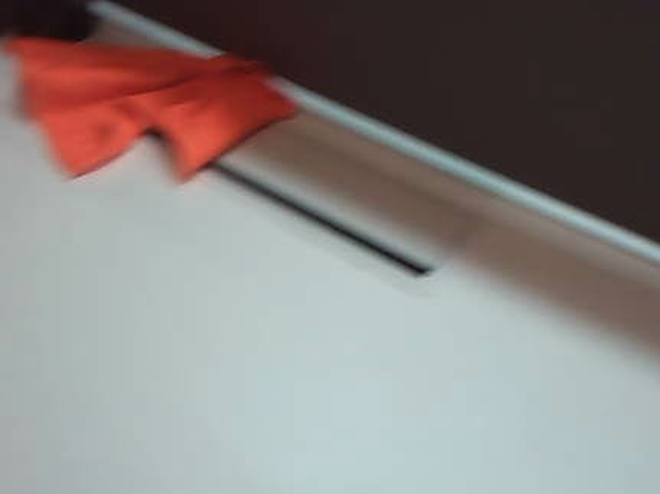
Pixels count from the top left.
How far into the scene is pixel (167, 52), counting from the camera? 71.0 cm.
What distance separates pixel (245, 65) from the camera? 68.0 cm.
Out of pixel (371, 106) and pixel (481, 383), which one is the farther away? Pixel (371, 106).
Would pixel (599, 438) be more than 20 cm from the camera in this shot? Yep.
